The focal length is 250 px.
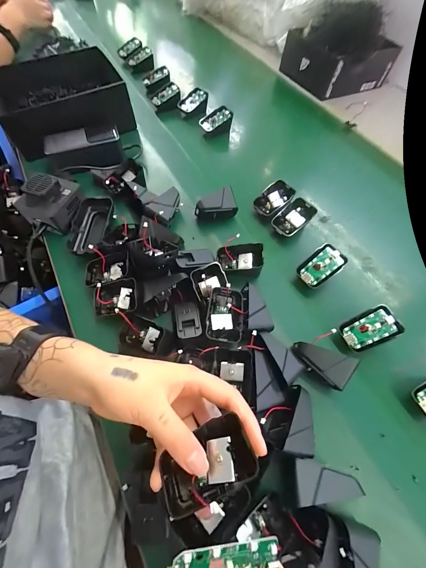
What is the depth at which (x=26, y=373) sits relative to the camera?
23.3cm

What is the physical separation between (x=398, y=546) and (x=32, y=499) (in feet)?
1.164

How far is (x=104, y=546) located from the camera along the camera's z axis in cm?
28.6

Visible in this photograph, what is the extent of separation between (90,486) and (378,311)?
0.417m

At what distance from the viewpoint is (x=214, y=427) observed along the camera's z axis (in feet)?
0.633

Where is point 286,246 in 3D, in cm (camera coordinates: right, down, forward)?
(12.5, -6.4, 43.0)

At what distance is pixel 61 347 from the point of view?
23.4 centimetres

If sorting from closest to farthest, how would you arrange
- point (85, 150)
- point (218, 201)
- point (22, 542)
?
1. point (22, 542)
2. point (218, 201)
3. point (85, 150)

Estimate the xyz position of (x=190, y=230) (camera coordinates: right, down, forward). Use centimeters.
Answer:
(-3.8, -9.0, 42.7)

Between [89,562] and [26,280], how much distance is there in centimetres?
39.0

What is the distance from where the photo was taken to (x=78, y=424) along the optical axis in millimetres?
332

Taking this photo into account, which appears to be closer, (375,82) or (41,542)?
(41,542)

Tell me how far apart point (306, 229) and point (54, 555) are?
1.698 feet

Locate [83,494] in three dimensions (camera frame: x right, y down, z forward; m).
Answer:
(-0.150, 0.245, 0.293)

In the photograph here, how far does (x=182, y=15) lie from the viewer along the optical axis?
3.248ft

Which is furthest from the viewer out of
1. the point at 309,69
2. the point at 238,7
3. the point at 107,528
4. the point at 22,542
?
the point at 238,7

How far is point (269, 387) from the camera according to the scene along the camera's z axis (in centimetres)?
27.7

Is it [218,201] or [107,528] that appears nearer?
[107,528]

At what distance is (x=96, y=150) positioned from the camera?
17.99 inches

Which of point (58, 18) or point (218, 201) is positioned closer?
point (218, 201)

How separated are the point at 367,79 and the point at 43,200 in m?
0.866

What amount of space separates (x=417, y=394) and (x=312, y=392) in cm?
12.2

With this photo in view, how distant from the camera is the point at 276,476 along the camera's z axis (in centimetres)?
26.3
